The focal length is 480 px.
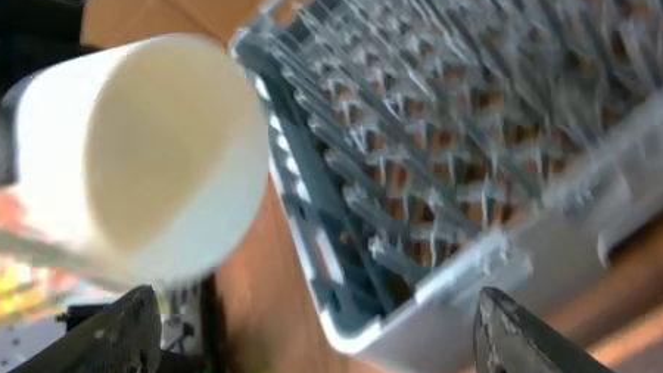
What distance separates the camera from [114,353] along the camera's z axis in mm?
89

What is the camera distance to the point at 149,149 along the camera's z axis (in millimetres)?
154

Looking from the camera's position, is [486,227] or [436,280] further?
[486,227]

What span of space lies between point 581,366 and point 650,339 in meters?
0.28

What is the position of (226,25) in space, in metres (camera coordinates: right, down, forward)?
(-0.189, -0.288, 0.833)

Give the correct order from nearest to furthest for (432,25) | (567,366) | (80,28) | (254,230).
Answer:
(567,366)
(80,28)
(432,25)
(254,230)

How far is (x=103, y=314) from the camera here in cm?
8.5

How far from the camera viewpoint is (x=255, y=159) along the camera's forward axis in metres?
0.18

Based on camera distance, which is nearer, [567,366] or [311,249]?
[567,366]

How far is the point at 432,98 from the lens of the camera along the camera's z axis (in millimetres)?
477

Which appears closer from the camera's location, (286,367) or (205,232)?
(205,232)

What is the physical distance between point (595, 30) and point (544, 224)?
21.2cm

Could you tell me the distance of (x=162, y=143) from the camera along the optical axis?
157mm

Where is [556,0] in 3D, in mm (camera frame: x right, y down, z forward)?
(204, -169, 430)

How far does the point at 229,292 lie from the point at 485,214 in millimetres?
325

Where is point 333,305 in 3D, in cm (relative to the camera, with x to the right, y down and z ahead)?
(0.1, 8.6, 35.4)

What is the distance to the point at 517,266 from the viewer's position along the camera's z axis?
30.4cm

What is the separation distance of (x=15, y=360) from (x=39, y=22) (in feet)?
1.01

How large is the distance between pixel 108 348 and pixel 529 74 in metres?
0.41

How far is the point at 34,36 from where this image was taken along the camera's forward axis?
20.8cm

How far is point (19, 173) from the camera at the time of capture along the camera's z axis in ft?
0.49

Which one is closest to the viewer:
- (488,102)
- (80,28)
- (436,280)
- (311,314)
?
(80,28)

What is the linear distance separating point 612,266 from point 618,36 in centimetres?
18.4
